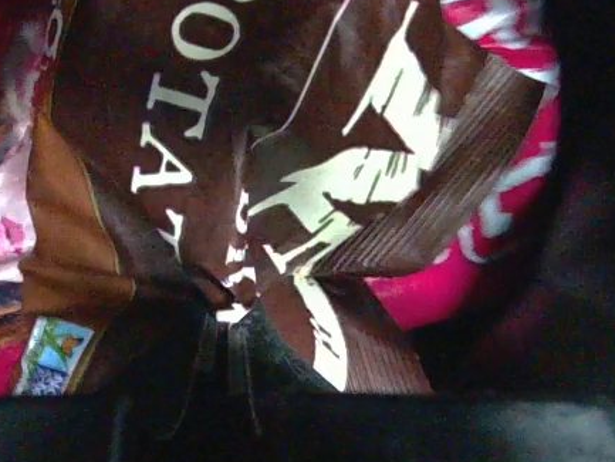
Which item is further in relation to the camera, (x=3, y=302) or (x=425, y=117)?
(x=3, y=302)

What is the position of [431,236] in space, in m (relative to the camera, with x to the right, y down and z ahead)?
(0.031, 0.001, 0.164)

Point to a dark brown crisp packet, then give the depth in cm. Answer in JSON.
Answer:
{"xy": [269, 100], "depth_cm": 11.5}

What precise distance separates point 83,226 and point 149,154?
0.077 feet

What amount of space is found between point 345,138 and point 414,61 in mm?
22

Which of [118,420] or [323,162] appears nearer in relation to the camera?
[118,420]

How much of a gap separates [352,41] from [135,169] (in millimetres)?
49

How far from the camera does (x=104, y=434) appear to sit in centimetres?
3.3

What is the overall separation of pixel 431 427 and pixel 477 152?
13.3 cm

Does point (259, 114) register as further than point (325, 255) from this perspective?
No

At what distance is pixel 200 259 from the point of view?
0.373ft

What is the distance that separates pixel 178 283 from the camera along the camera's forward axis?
121 mm

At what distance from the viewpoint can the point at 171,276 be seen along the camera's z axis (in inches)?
4.75

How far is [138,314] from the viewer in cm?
12.3

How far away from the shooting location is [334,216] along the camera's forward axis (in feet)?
0.442

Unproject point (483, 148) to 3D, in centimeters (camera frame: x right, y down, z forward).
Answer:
(4.3, -2.1, 15.9)

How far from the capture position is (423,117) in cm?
14.0

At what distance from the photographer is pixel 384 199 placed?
144 millimetres
